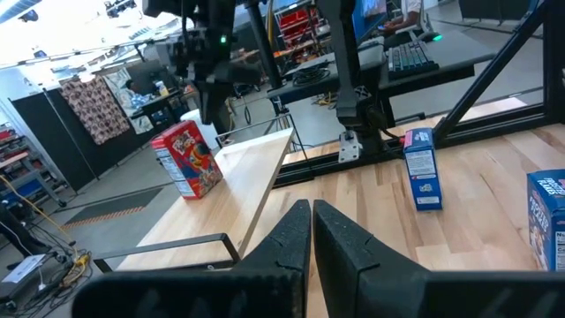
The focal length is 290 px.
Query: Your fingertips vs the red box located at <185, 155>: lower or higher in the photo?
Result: lower
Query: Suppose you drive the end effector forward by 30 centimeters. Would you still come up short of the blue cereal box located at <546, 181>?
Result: nope
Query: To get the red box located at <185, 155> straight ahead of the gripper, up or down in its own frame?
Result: down
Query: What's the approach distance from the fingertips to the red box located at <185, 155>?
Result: 36.1 centimeters
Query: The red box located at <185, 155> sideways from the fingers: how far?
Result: left 18.0 centimeters
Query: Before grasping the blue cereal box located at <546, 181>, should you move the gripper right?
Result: yep
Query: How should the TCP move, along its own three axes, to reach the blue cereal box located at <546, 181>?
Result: right 25.3 centimeters, then down 6.1 centimeters, then forward 16.6 centimeters
